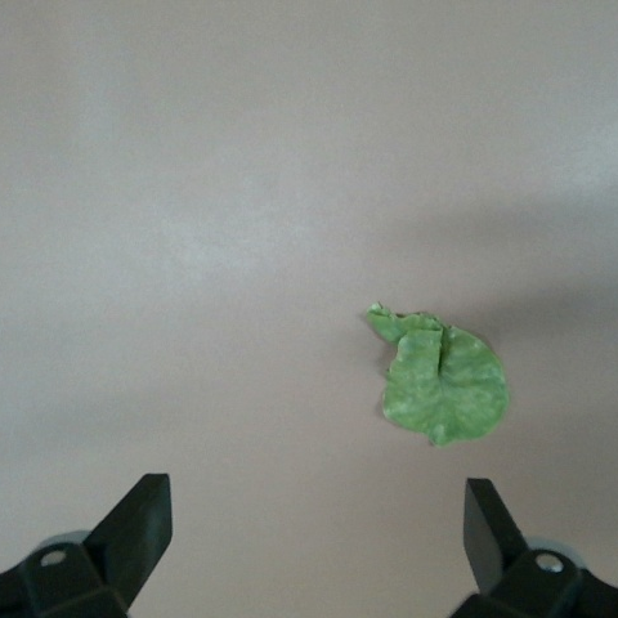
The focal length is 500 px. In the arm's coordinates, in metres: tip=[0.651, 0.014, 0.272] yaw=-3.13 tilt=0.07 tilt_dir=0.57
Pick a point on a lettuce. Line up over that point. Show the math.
Lettuce: pixel (443, 380)
Going straight down, the gripper lands at: (357, 346)
Offset right in the image: about 0.075 m
Offset up in the image: about -0.030 m
Image right, in the arm's axes = (cos(yaw), sin(yaw)) = (cos(-3.13), sin(-3.13)) = (-1.000, -0.012)
Image up, in the arm's axes = (-sin(yaw), cos(yaw)) = (0.012, -1.000)
Move = offset right * image right + offset up * image up = 0.075 * (-1.000, -0.012) + (-0.030) * (0.012, -1.000) = (-0.075, 0.029) m
Goal = tip + move = (0.651, 0.014) + (-0.075, 0.029) = (0.576, 0.043) m
Length of the move = sqrt((-0.075)^2 + 0.029^2) = 0.080 m
Lined up already (within 0.02 m)? 0.080 >= 0.02, so no
